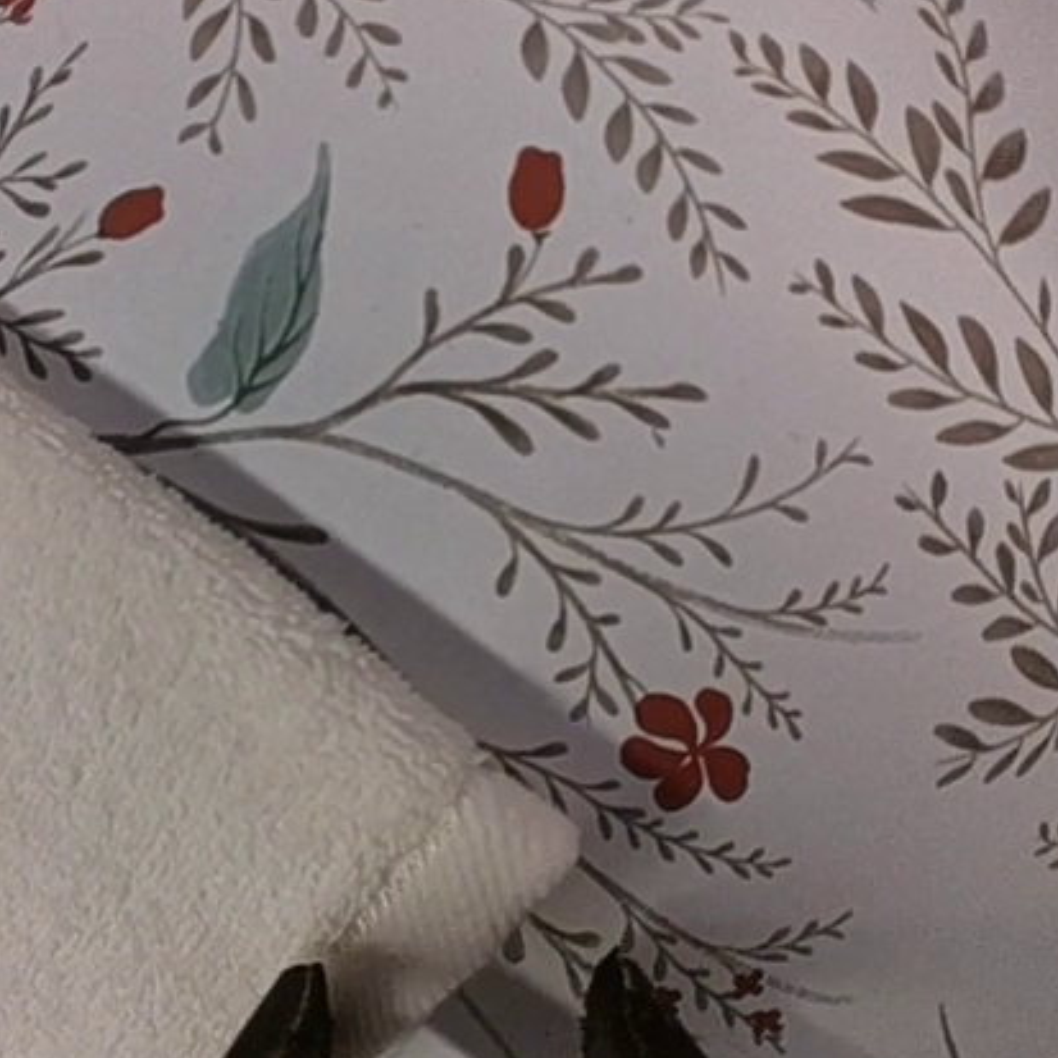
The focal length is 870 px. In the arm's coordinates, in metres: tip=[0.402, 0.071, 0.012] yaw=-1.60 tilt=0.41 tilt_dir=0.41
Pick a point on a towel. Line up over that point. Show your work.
Towel: pixel (8, 749)
Spot straight below the gripper: (458, 999)
Offset right in the image: about -0.058 m
Offset up in the image: about 0.028 m
Image right, in the arm's axes = (cos(yaw), sin(yaw)) = (cos(-1.60), sin(-1.60)) = (-0.029, -1.000)
Image up, in the arm's axes = (-sin(yaw), cos(yaw)) = (1.000, -0.029)
Move = offset right * image right + offset up * image up = -0.058 * (-0.029, -1.000) + 0.028 * (1.000, -0.029) = (0.030, 0.057) m
New position = tip + move = (0.402, 0.071) + (0.030, 0.057) = (0.432, 0.128) m
Distance to move = sqrt(0.030^2 + 0.057^2) = 0.064 m
Lined up before the move (within 0.02 m)? 0.064 >= 0.02, so no
